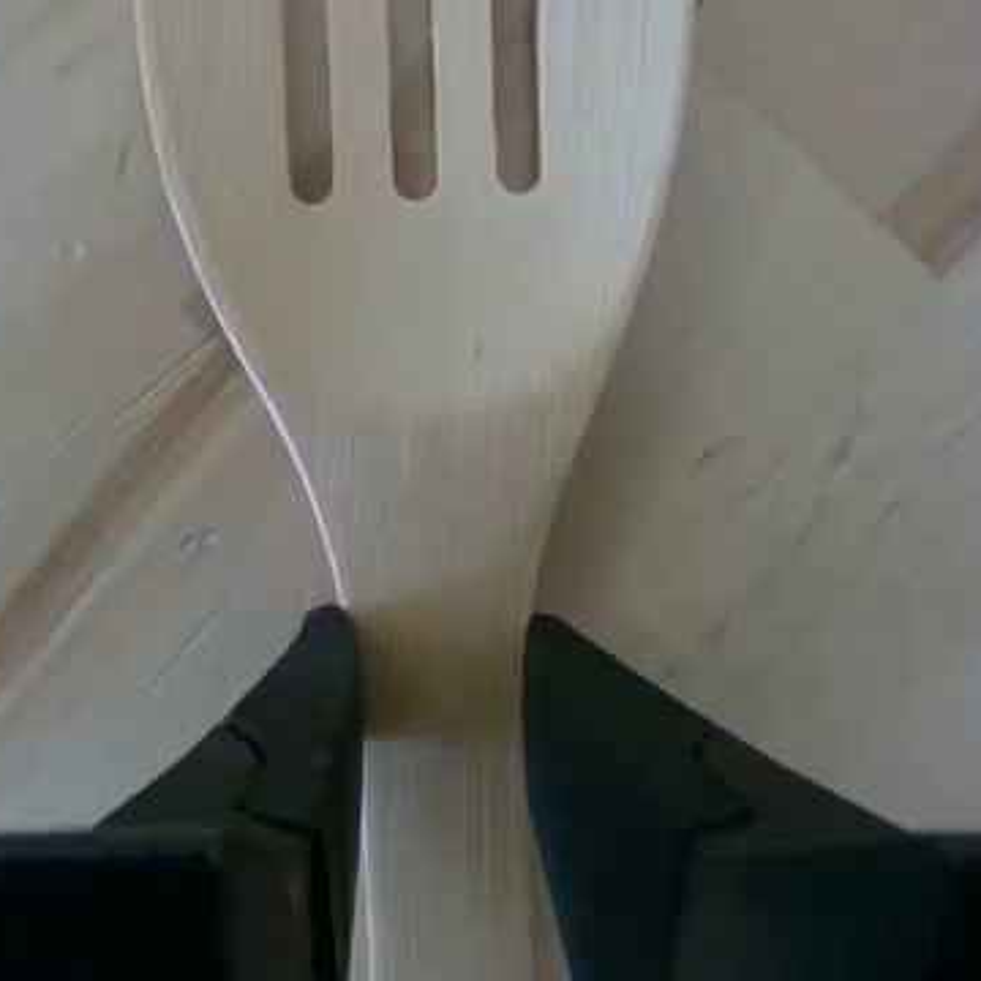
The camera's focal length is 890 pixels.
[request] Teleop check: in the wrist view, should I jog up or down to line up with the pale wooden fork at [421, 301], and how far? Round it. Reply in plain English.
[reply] In the gripper's frame, the pale wooden fork at [421, 301] sits relative to its pointing line, up or down, at 4 cm up.
